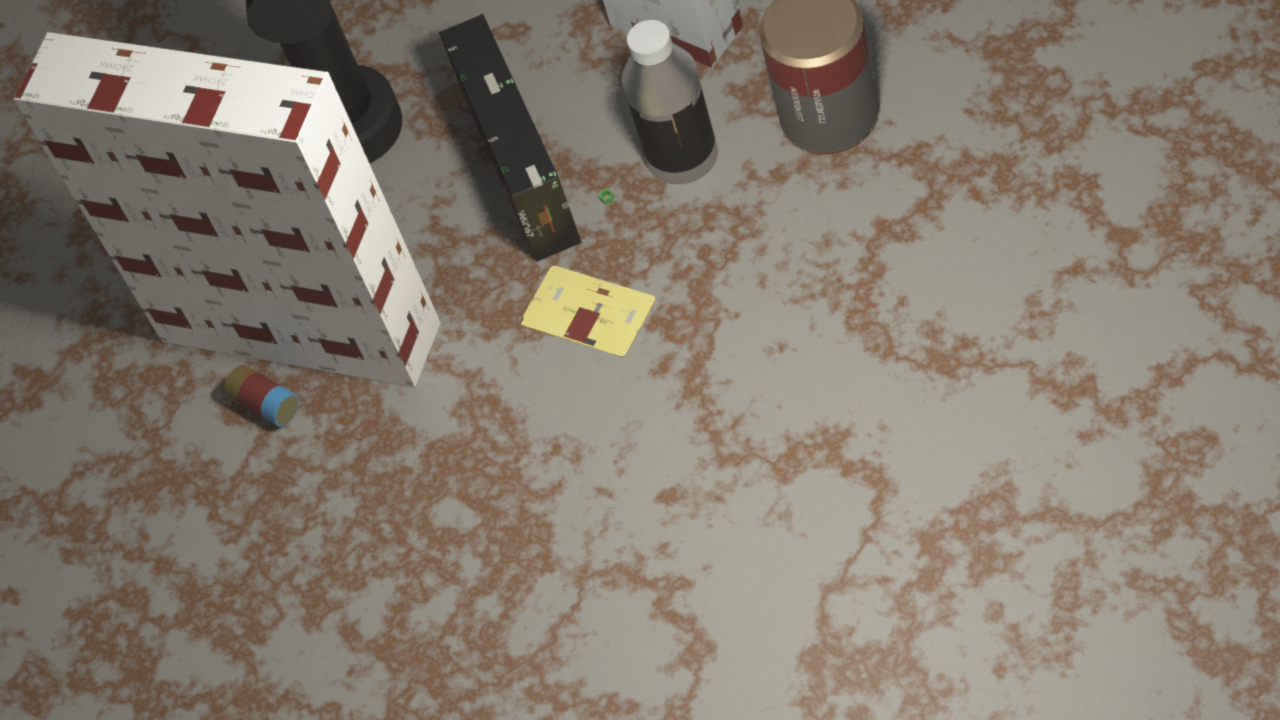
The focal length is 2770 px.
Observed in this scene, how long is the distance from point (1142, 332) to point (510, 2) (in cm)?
57.8

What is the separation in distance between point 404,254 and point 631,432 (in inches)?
7.92

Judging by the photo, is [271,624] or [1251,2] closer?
[271,624]

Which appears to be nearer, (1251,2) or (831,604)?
(831,604)

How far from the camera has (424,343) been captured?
1.993 metres

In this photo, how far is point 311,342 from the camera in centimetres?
197.8

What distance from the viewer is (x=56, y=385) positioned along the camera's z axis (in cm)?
205.0

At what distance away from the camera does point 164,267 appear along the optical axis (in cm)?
194.7

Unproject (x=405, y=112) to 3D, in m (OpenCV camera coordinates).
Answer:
(-0.180, -0.190, 2.126)

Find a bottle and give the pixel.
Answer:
[668,106]

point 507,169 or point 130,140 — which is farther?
point 507,169

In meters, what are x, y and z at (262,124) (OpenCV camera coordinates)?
(-0.239, -0.149, 1.753)

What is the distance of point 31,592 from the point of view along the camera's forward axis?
1.958 m

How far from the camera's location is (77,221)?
2.129m

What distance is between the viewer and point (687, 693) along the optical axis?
1823 mm

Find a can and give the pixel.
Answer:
(820, 72)

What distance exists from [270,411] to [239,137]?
0.923 feet

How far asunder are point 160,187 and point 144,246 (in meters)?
0.092

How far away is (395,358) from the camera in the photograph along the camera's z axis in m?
1.960
